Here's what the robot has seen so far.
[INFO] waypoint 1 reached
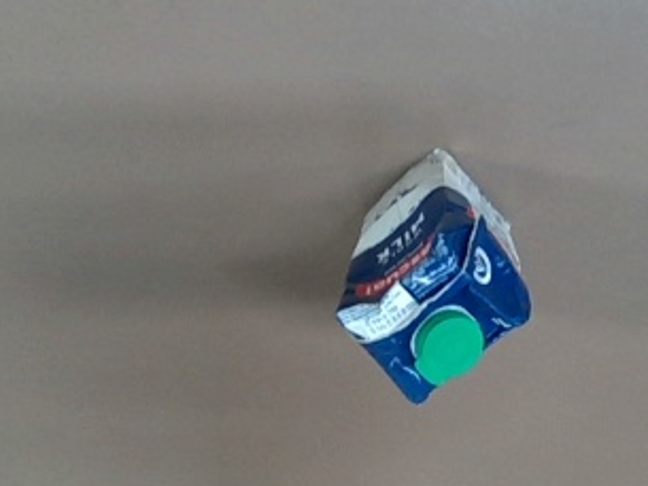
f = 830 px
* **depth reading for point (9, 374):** 0.643 metres.
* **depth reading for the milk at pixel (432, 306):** 0.380 metres.
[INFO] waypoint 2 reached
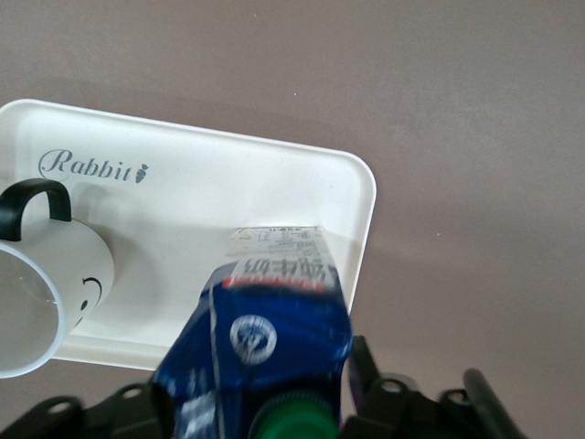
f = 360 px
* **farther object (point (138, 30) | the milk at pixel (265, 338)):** Point (138, 30).
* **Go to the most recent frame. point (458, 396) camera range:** 0.103 metres.
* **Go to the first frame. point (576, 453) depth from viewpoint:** 0.606 metres.
